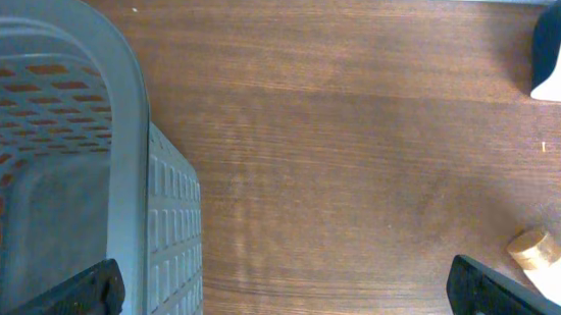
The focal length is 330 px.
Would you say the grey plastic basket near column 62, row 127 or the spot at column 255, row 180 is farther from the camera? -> the spot at column 255, row 180
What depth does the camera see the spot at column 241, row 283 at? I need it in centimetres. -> 41.4 cm
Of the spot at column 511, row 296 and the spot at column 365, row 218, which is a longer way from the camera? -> the spot at column 365, row 218
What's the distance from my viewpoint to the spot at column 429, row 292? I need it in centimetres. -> 40.3 cm
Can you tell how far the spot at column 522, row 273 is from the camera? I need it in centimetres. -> 40.2 cm
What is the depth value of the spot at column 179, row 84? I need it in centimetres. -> 46.1 cm
